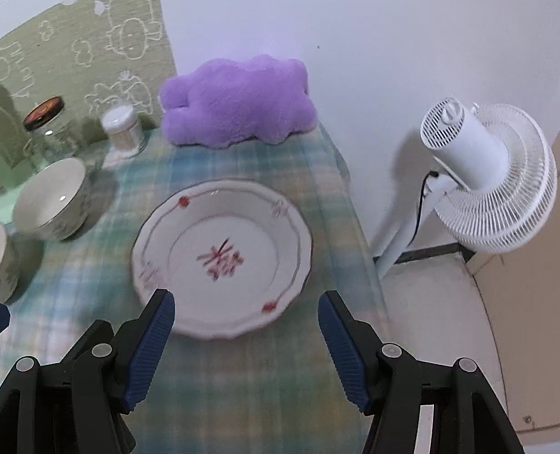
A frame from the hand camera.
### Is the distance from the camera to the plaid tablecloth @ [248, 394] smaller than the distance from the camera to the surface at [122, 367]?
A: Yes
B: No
B

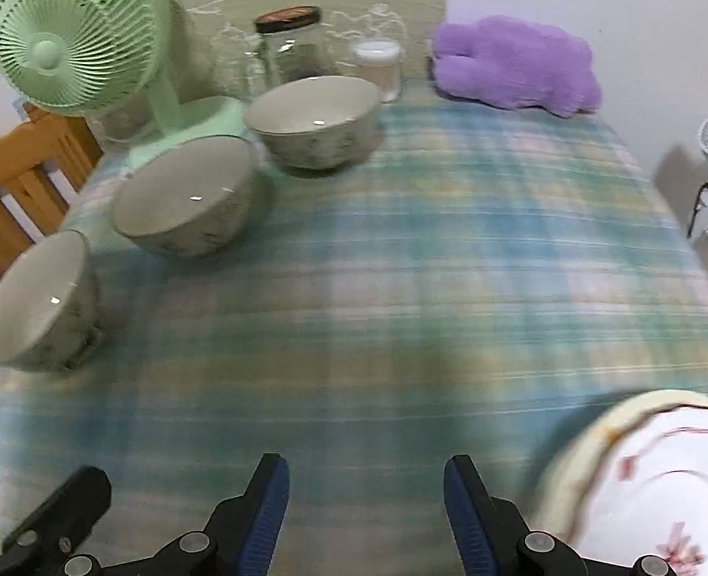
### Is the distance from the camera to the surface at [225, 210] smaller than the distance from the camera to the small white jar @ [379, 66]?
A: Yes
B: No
A

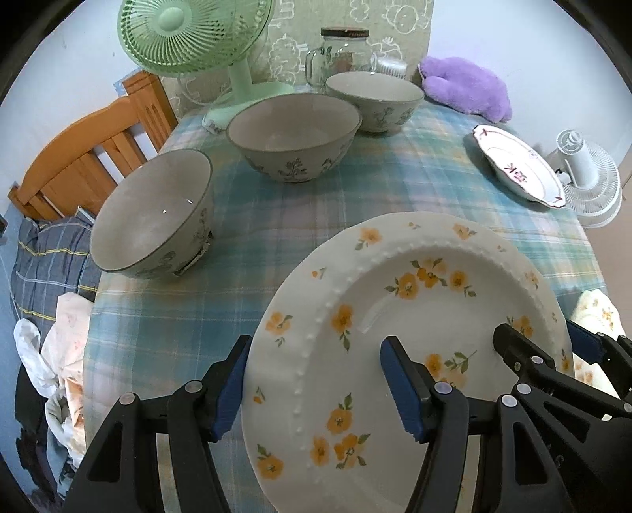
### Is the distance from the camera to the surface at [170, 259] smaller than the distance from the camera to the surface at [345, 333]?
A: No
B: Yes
A

